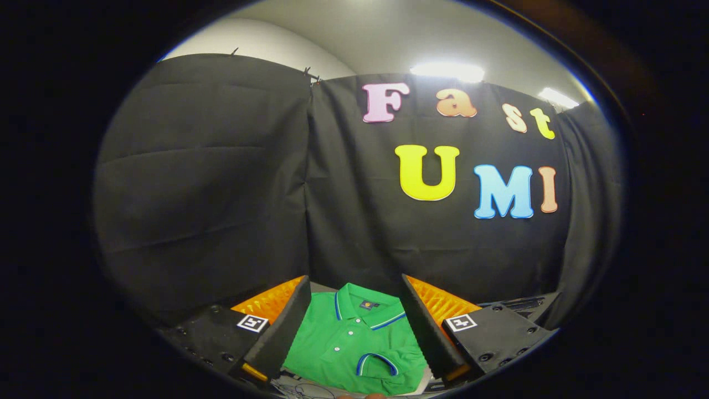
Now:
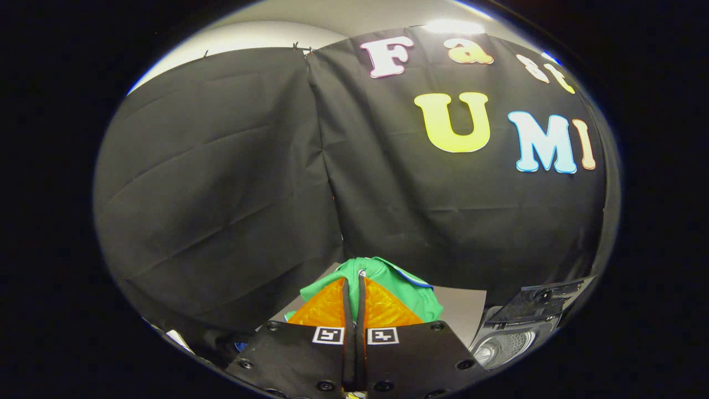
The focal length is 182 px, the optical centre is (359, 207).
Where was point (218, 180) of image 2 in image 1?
[207, 187]
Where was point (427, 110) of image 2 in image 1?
[404, 159]
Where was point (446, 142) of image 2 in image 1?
[415, 190]
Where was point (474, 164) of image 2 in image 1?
[437, 211]
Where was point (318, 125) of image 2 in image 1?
[306, 158]
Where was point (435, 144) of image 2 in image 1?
[405, 192]
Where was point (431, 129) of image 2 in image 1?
[404, 178]
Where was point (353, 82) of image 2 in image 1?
[346, 123]
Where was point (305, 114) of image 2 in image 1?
[297, 145]
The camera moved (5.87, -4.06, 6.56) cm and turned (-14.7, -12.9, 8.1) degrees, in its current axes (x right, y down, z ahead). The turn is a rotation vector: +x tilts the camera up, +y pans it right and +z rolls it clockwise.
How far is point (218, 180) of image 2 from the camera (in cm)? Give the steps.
In image 1: (207, 187)
Lens distortion: too large to triangulate
Depth by eye ≈ 51.8 cm
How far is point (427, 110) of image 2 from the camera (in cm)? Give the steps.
In image 1: (404, 159)
Lens distortion: too large to triangulate
Depth by eye ≈ 64.1 cm
